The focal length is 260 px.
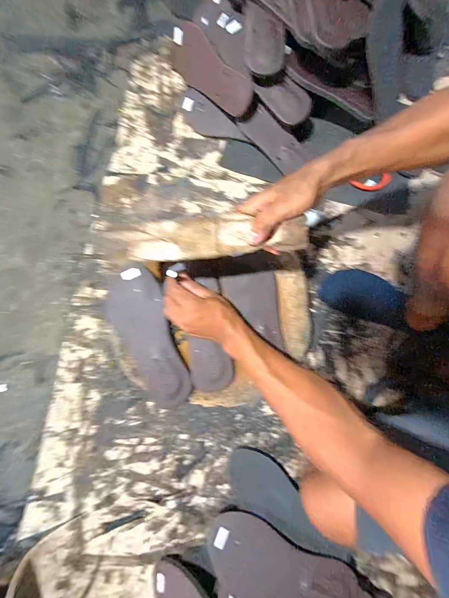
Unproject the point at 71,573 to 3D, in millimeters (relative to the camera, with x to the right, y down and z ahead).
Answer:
(-268, 477, 557)

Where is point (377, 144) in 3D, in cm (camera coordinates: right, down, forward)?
(18.8, -19.2, 27.8)

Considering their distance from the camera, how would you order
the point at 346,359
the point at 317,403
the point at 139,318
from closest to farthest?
the point at 317,403, the point at 139,318, the point at 346,359

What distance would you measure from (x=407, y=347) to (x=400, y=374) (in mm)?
55

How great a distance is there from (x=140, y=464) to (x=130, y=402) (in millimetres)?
113

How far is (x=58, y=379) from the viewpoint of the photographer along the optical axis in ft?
1.85

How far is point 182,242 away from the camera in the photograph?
33.2cm

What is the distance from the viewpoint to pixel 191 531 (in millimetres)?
544

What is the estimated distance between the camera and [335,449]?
0.29 metres

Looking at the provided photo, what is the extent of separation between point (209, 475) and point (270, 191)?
52.9cm

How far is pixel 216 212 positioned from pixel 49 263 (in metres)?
0.38

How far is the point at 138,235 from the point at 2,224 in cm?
46.5

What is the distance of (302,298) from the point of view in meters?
0.48

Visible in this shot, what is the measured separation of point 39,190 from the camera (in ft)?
1.91

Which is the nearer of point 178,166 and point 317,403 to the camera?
point 317,403

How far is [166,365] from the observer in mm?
459

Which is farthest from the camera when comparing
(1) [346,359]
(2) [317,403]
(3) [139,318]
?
(1) [346,359]

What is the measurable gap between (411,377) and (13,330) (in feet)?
2.67

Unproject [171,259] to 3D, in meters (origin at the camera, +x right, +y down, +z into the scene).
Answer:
(-0.068, -0.059, 0.344)

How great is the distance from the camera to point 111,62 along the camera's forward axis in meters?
0.57

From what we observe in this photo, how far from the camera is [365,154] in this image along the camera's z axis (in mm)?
286

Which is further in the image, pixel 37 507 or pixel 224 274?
pixel 37 507

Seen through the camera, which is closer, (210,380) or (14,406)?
(210,380)
